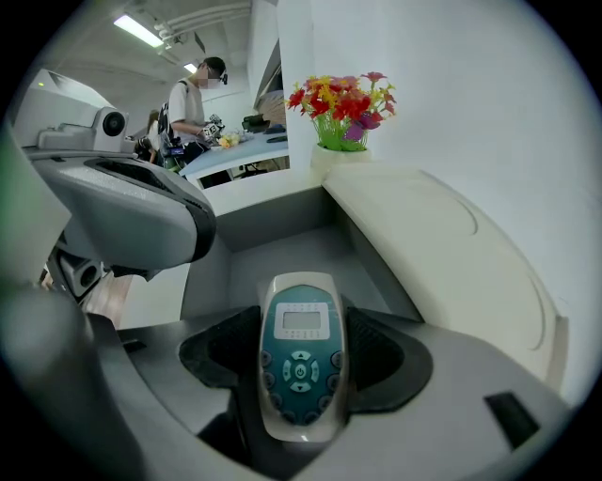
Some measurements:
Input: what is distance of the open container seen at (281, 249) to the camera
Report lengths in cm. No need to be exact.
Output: 15 centimetres.
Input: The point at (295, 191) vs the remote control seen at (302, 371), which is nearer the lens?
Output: The remote control seen at (302, 371).
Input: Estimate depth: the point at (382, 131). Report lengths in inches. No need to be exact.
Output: 12 inches.
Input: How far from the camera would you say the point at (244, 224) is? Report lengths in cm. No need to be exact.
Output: 14 centimetres.
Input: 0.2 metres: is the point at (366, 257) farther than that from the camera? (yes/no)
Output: No.
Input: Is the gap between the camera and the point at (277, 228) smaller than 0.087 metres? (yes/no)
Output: No.
